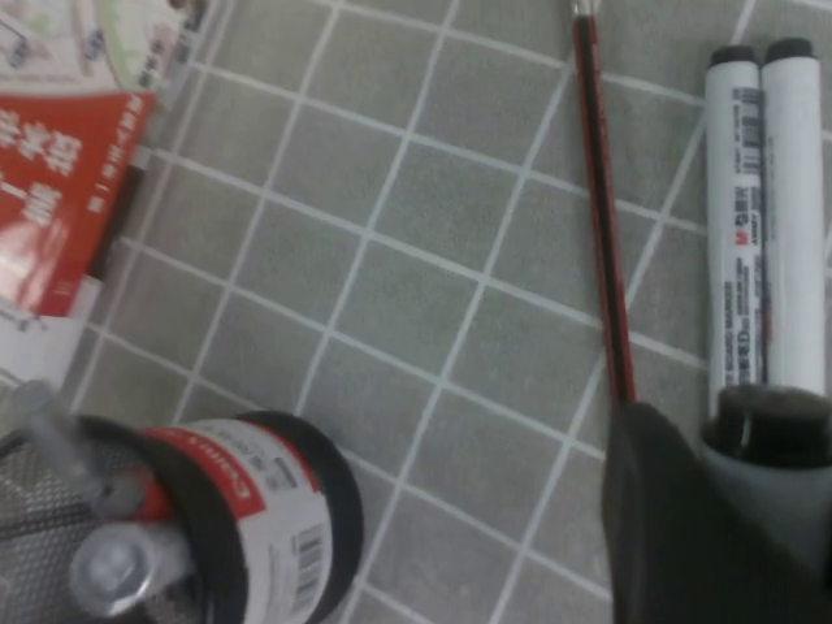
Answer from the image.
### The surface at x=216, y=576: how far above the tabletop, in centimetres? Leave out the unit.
9.0

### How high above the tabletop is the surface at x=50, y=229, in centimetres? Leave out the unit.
1.8

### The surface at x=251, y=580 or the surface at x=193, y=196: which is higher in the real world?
surface at x=251, y=580

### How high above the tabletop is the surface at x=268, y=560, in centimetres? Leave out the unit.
6.8

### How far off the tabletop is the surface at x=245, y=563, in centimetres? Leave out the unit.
7.9

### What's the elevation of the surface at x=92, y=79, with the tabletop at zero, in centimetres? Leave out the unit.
1.8

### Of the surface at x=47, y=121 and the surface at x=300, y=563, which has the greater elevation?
surface at x=300, y=563

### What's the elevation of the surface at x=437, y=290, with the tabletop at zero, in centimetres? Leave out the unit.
0.0

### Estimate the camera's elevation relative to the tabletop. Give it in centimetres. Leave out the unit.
26.5

